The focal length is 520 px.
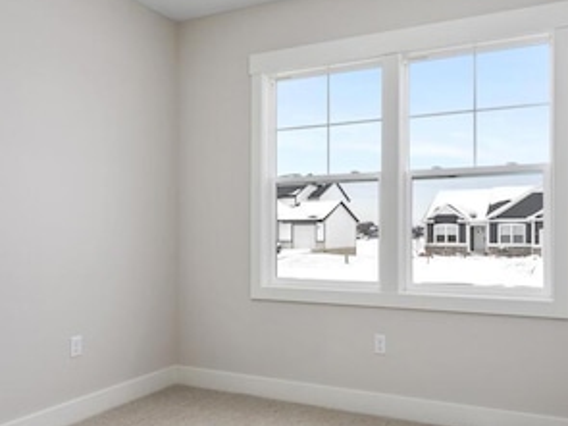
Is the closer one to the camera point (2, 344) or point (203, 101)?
point (2, 344)

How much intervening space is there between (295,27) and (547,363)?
2734 millimetres

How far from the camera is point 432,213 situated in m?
3.29

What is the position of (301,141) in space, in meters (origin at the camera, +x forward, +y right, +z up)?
(3.83, 0.15, 0.51)

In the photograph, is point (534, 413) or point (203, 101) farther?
point (203, 101)

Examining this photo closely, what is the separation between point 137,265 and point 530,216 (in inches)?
106

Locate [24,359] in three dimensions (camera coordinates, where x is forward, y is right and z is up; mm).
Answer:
(3138, -1454, -842)

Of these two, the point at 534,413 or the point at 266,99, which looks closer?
the point at 534,413

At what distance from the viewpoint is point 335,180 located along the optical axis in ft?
12.0

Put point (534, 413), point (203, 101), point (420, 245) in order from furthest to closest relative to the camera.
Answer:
point (203, 101), point (420, 245), point (534, 413)

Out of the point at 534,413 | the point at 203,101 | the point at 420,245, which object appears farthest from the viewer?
the point at 203,101

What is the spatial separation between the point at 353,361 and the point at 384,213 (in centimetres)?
101

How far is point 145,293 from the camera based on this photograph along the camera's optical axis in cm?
394

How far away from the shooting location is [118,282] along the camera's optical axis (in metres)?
3.74

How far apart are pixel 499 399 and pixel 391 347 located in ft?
2.35

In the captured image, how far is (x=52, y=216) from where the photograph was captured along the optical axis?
10.9ft

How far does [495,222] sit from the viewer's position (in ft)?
10.1

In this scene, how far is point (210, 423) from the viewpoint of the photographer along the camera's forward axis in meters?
3.27

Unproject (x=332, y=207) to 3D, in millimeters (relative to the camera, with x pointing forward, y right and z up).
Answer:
(3698, 364, 34)

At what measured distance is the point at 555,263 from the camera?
278cm

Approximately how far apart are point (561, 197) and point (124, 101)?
292 cm

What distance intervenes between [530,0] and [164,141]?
8.85ft

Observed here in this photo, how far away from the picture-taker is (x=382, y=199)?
3406 millimetres
